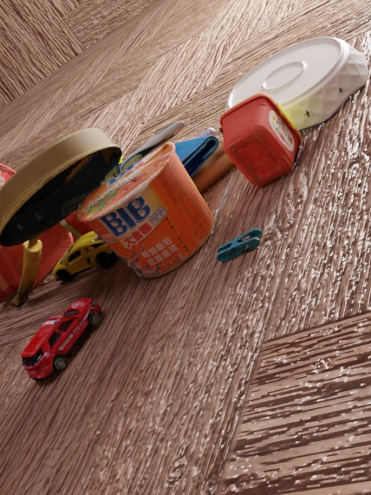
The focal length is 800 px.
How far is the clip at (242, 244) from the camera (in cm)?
86.5
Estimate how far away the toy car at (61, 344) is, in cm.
95.1
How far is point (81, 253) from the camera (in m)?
1.115
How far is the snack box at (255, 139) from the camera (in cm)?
97.3
